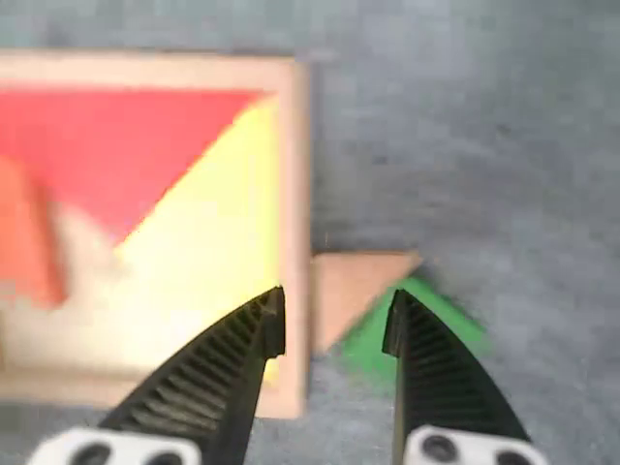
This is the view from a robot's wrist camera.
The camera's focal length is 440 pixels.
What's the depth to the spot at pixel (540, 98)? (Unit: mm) Roughly 133 mm from the viewpoint.
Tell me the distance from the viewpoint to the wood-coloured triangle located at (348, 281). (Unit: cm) It's 14 cm away.
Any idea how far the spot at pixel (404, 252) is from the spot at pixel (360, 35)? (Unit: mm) I get 69 mm.
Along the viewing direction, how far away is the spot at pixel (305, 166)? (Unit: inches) Approximately 6 in.
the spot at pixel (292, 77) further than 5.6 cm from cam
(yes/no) yes
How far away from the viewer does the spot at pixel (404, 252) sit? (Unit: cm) Maybe 15 cm.
